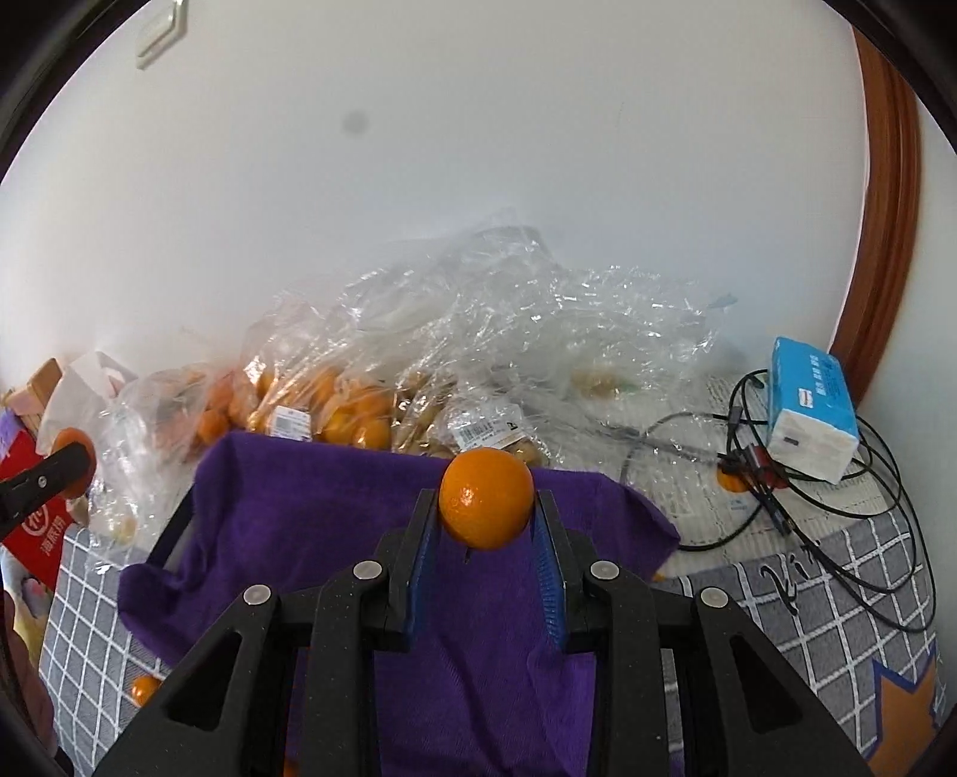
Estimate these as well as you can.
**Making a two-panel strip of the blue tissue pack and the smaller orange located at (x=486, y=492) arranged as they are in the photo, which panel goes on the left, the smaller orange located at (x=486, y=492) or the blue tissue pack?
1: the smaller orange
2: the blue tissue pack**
1

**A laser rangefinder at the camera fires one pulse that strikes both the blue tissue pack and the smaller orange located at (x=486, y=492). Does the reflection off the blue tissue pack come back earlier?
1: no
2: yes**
1

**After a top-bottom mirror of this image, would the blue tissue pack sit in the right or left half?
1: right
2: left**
1

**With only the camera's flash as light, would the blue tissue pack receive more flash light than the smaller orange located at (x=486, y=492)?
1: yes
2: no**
2

